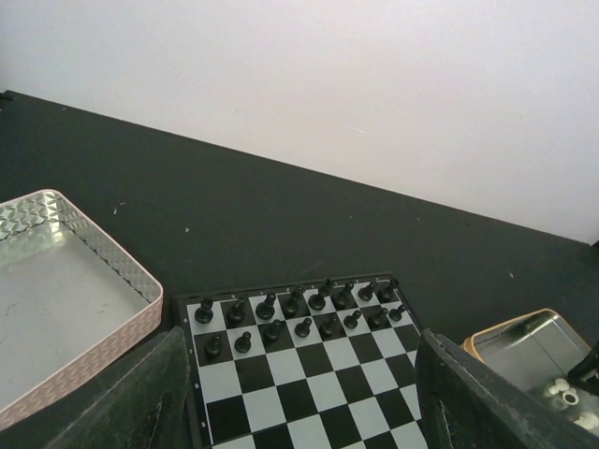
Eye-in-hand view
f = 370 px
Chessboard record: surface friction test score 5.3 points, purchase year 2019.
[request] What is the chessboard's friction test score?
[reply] The chessboard's friction test score is 5.3 points.
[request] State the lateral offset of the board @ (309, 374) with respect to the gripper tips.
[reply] right by 0.005 m
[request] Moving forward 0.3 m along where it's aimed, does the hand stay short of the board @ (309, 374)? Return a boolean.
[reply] false
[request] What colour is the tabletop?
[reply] The tabletop is black.
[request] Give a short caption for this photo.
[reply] Chessboard between two trays
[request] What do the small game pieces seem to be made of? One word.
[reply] Plastic
